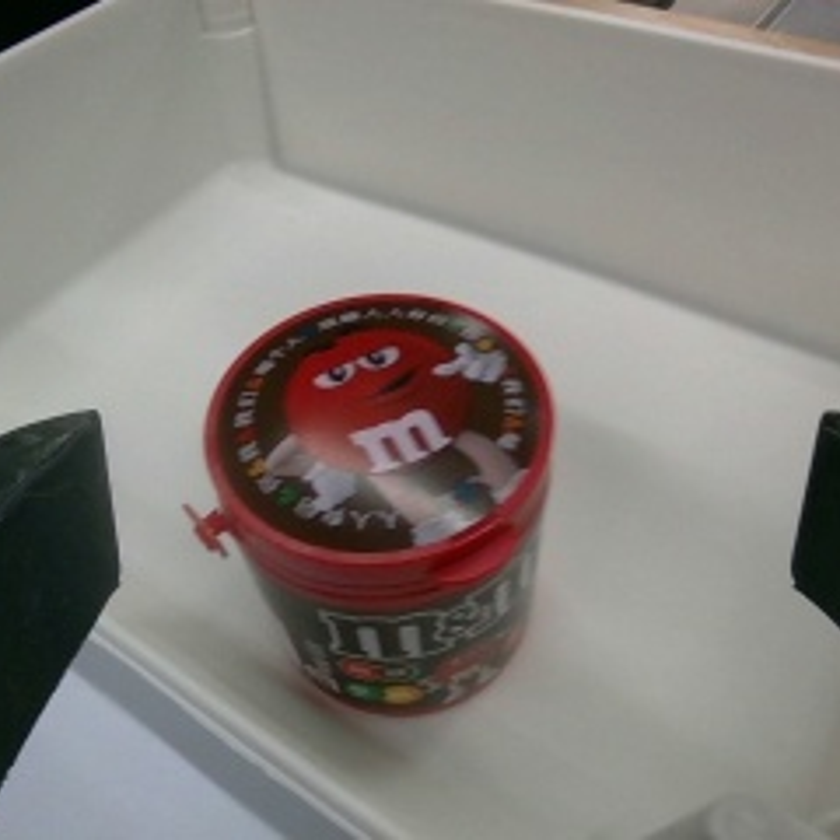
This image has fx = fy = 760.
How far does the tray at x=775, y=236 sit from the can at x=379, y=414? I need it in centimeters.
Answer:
about 15.5 centimeters
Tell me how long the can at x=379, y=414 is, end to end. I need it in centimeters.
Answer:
about 8.9 centimeters
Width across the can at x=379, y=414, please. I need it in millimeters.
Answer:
about 56 millimeters
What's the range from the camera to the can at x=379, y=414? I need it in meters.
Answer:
about 0.135 meters
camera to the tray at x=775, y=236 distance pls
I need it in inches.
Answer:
about 8.9 inches
